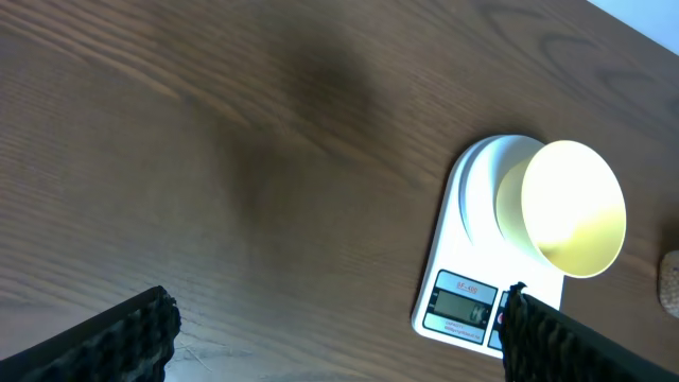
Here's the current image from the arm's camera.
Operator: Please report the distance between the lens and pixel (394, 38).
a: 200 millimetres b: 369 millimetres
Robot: b
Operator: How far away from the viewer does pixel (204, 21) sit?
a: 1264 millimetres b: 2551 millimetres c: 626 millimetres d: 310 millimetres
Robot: d
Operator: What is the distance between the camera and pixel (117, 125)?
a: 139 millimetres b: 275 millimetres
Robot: b
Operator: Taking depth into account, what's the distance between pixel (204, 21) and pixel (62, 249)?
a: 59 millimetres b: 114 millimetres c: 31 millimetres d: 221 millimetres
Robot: d
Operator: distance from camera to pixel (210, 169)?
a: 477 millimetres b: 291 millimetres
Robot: b
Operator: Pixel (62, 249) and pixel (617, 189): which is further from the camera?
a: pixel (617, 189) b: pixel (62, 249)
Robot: a
